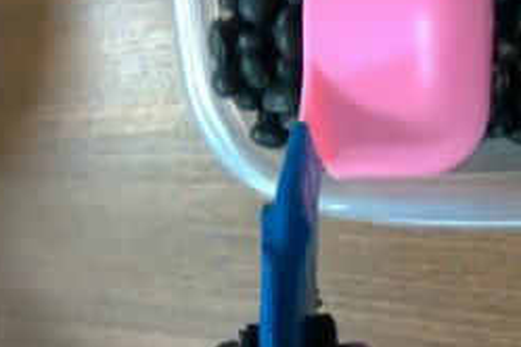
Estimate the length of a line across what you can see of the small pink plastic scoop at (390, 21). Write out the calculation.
Actual span ≈ 4.0 cm
Edge pixels: (302, 20), (492, 24)
Apparent span = √((492 − 302)² + (24 − 20)²) = 190 px
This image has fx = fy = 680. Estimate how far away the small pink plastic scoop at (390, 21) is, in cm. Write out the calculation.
Depth = focal length × actual span / apparent span = 680 × 4.0 / 190 = 14.3 cm
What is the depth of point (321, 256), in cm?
24.7
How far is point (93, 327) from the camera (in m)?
0.29
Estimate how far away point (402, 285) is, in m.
0.24
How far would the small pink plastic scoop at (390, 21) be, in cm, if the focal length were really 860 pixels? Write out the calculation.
Depth = focal length × actual span / apparent span = 860 × 4.0 / 190 = 18.1 cm
